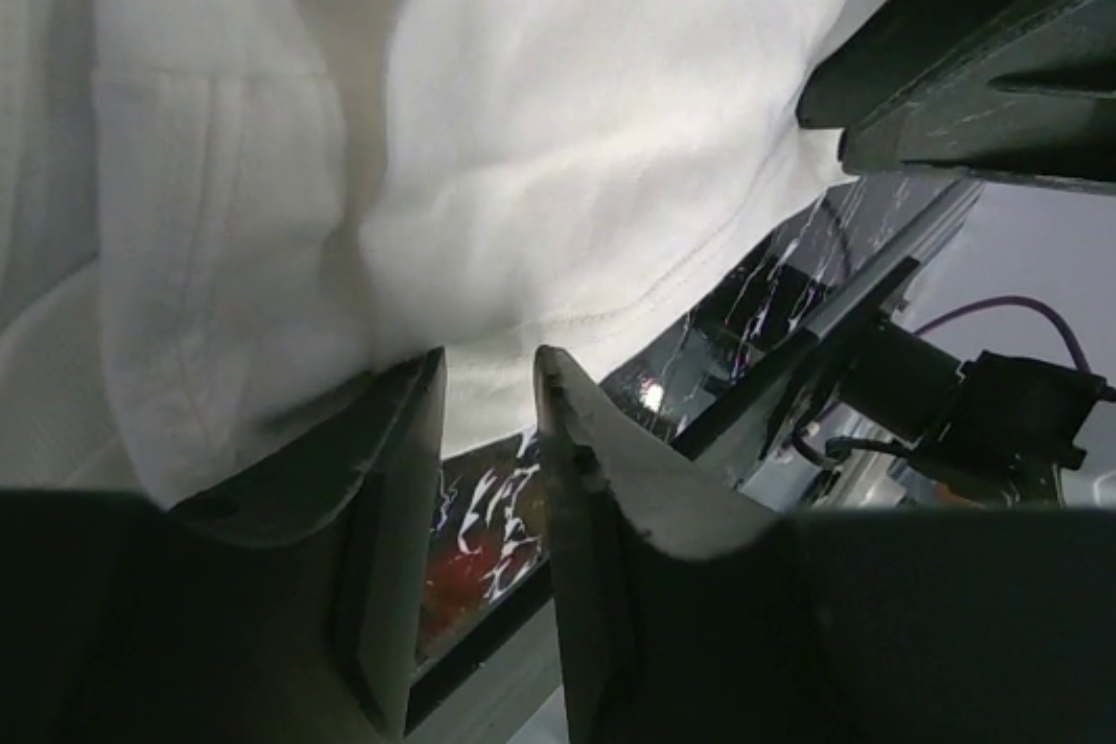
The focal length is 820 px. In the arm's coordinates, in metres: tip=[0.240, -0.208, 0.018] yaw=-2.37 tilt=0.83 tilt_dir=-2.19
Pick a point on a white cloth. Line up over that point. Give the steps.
White cloth: pixel (469, 28)
Spot straight below the gripper: (451, 344)
Gap right in the image ≈ 0.008 m
Gap up in the image ≈ 0.060 m
Image right, in the arm's axes = (cos(yaw), sin(yaw)) = (cos(-2.37), sin(-2.37)) = (-0.717, -0.697)
Image up, in the arm's axes = (-sin(yaw), cos(yaw)) = (0.697, -0.717)
Move = gap right × image right + gap up × image up = 0.008 × (-0.717, -0.697) + 0.060 × (0.697, -0.717) = (0.036, -0.049) m
Goal = tip + move = (0.240, -0.208) + (0.036, -0.049) = (0.276, -0.257) m
Distance to move = √(0.036² + (-0.049)²) = 0.061 m
Lined up already (within 0.02 m)? 0.061 ≥ 0.02, so no
